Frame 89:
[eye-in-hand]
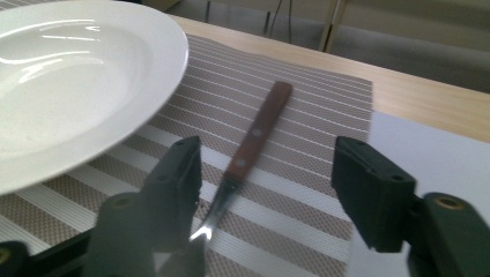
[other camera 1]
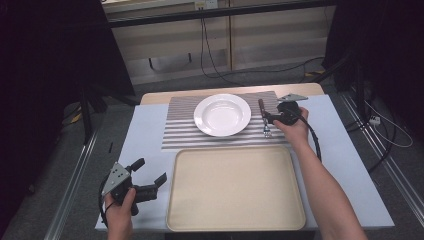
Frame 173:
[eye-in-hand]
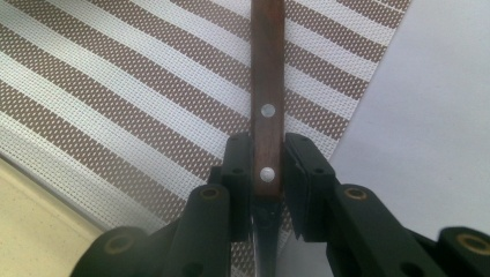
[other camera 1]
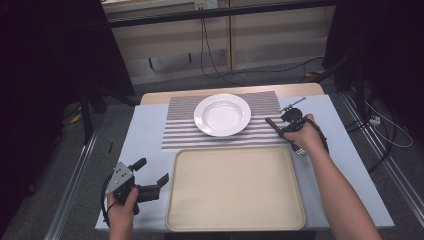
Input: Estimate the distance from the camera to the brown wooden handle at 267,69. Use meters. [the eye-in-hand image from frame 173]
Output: 0.093 metres.
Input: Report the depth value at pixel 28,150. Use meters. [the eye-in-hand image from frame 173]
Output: 0.110 metres.
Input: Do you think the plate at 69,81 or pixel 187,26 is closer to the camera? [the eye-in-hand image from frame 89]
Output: The plate at 69,81.
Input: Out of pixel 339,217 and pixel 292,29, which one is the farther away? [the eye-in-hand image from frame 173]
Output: Pixel 292,29.
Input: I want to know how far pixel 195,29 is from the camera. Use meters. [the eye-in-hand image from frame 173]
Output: 0.124 metres.
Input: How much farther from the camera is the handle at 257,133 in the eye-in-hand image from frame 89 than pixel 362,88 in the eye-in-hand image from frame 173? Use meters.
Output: 0.057 metres.
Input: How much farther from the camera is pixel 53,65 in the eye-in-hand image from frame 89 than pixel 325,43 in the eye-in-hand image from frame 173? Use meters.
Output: 0.093 metres.
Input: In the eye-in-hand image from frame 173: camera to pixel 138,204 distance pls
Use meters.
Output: 0.105 metres.
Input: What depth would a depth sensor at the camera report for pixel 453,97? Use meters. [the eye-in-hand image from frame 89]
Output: 0.231 metres.
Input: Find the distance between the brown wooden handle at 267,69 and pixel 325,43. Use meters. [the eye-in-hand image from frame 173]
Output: 0.047 metres.
